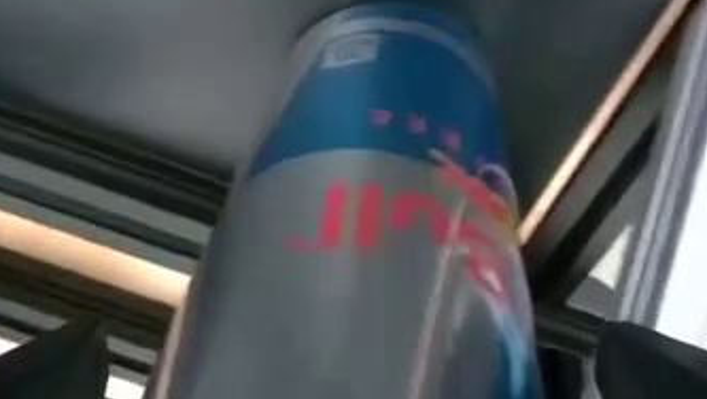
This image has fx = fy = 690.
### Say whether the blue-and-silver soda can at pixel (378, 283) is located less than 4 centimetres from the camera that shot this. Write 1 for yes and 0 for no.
0

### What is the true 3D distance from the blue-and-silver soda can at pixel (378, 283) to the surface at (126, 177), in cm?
10.9 centimetres

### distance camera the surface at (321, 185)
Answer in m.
0.098 metres

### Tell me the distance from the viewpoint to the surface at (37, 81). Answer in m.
0.164 metres

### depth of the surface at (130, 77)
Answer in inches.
6.3 inches

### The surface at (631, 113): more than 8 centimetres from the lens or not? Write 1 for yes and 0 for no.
1

